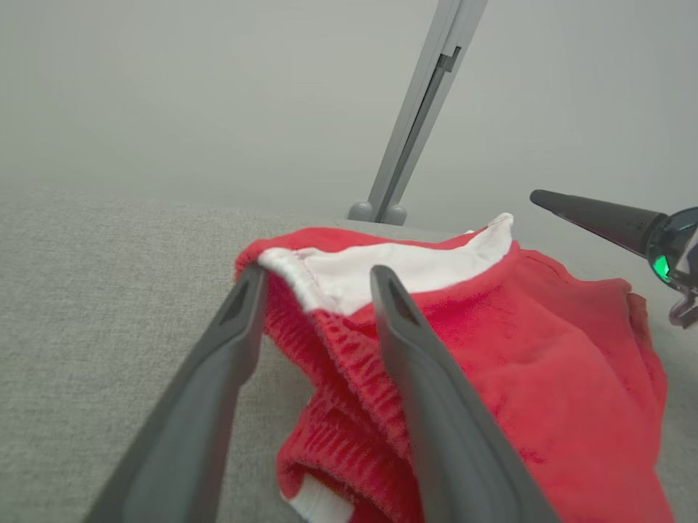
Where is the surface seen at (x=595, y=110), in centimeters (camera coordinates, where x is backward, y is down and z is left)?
(-56.8, -24.2, -39.3)

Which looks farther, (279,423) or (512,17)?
(512,17)

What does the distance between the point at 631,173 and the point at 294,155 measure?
2.021 ft

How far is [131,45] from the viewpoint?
1.321ft

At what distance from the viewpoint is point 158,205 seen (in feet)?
0.805

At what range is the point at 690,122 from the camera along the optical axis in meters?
0.608

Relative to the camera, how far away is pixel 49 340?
139mm

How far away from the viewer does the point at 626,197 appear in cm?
69.0

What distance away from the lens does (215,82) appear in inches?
17.55

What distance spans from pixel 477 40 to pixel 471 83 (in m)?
0.055

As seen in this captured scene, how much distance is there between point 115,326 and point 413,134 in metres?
0.495

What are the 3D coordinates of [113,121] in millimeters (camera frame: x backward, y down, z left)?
(-451, -188, 317)

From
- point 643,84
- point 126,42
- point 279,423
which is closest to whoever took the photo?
point 279,423

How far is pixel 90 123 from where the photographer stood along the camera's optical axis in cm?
44.7

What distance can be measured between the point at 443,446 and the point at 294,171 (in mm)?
519

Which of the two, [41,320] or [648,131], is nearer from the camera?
[41,320]

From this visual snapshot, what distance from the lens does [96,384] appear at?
0.131 m

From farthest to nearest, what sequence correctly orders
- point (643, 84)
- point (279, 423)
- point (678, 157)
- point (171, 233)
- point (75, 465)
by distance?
point (678, 157), point (643, 84), point (171, 233), point (279, 423), point (75, 465)

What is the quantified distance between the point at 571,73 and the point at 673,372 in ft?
1.495

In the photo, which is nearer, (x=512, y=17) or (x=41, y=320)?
(x=41, y=320)

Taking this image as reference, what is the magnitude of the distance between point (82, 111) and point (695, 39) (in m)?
0.887

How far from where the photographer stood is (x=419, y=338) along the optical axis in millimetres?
85

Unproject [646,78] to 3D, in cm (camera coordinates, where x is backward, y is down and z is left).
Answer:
(-54.6, -28.6, -46.2)
